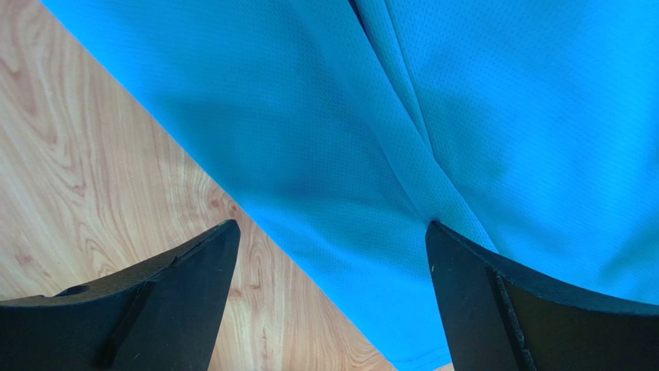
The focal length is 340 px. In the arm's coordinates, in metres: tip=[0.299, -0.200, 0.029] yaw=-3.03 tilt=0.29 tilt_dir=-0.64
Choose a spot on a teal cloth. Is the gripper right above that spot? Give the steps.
Teal cloth: at (463, 114)
Going straight down, the gripper lands at: (334, 223)
Offset right in the picture ≈ 0.045 m
Offset up in the picture ≈ 0.052 m
Picture right, in the arm's axes = (cos(yaw), sin(yaw)) = (cos(-3.03), sin(-3.03)) = (-0.994, -0.111)
Picture up, in the arm's axes = (-sin(yaw), cos(yaw)) = (0.111, -0.994)
Move = offset right × picture right + offset up × picture up = 0.045 × (-0.994, -0.111) + 0.052 × (0.111, -0.994) = (-0.039, -0.057) m
Target = tip + move = (0.299, -0.200) + (-0.039, -0.057) = (0.260, -0.257) m
Distance to move = √((-0.039)² + (-0.057)²) = 0.069 m
Lined up (within 0.02 m)? 0.069 ≥ 0.02, so no
